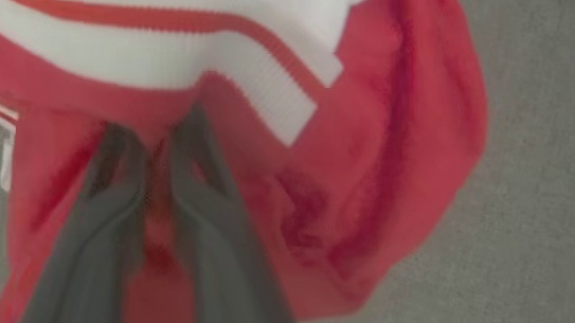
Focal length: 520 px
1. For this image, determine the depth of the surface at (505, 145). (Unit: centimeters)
27.4 cm
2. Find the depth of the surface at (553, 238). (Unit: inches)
10.8 in
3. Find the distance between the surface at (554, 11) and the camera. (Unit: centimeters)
28.9 cm
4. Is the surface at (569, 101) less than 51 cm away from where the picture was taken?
yes
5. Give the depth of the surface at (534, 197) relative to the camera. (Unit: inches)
10.8 in
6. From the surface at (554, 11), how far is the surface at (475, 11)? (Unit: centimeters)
4.3 cm
